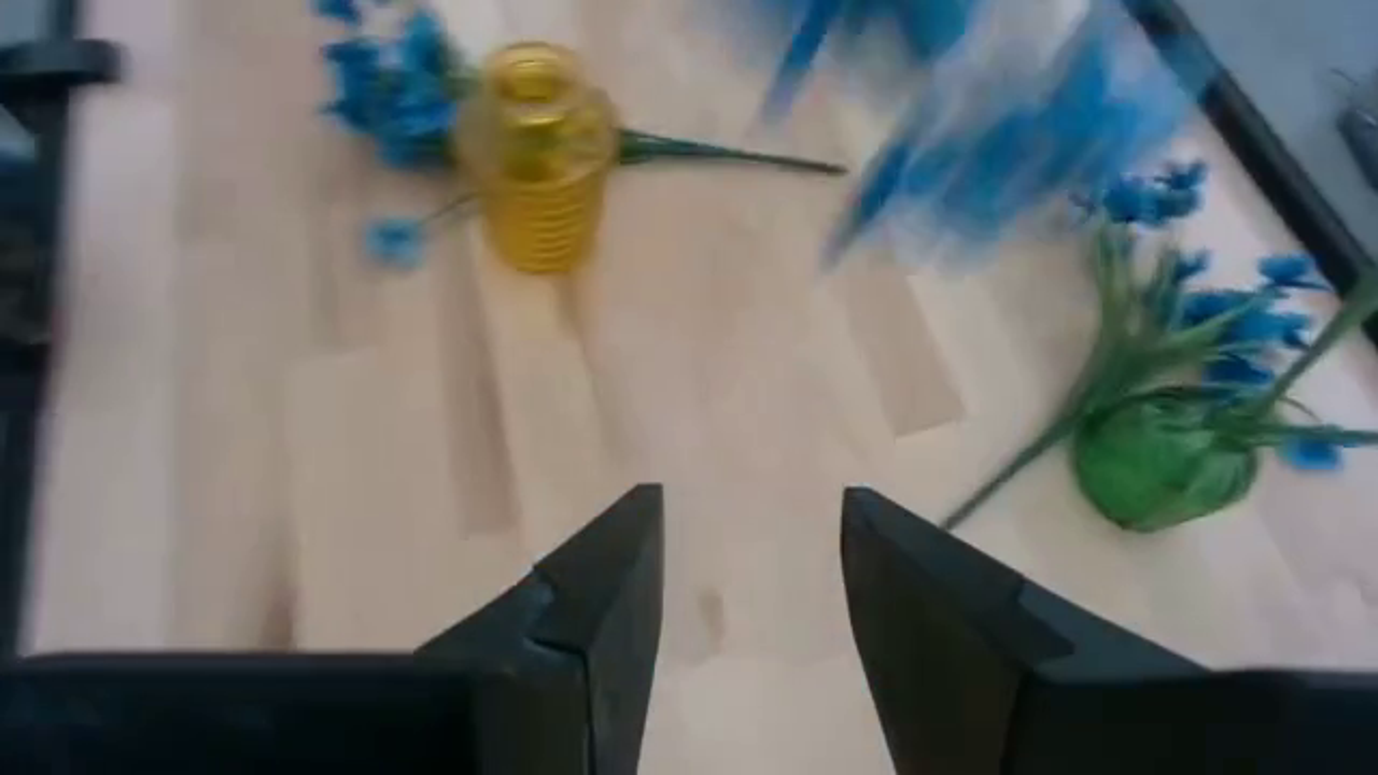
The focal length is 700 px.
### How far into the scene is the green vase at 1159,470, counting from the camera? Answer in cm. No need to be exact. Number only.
32

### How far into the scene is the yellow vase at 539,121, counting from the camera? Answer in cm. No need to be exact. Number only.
28

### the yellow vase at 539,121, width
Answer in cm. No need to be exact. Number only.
7

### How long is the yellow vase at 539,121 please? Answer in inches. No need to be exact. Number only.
4

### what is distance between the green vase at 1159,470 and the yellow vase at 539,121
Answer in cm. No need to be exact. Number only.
32

